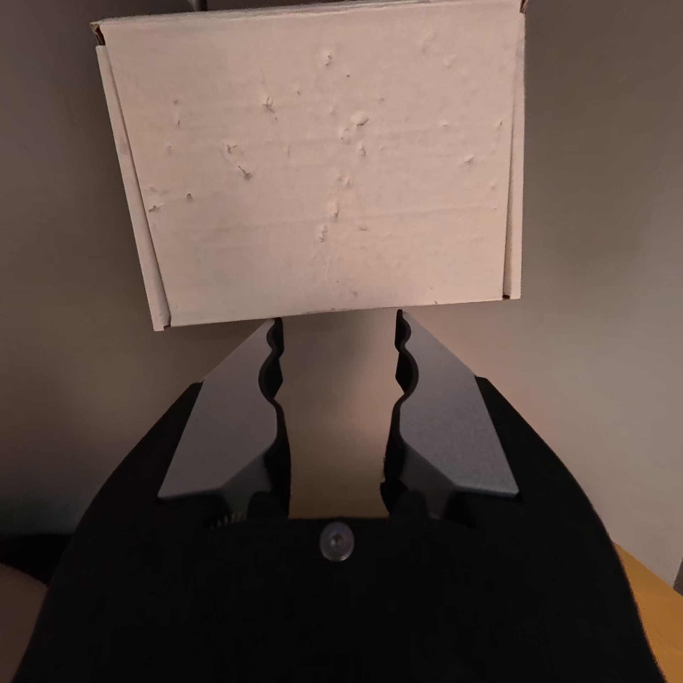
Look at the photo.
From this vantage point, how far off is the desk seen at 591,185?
In this image, the depth of the desk seen at 591,185 is roughly 16.9 centimetres.

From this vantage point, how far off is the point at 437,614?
In this image, the depth of the point at 437,614 is roughly 4.2 centimetres.

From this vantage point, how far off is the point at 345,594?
In this image, the depth of the point at 345,594 is roughly 4.4 centimetres.

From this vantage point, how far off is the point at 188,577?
In this image, the depth of the point at 188,577 is roughly 4.6 centimetres.

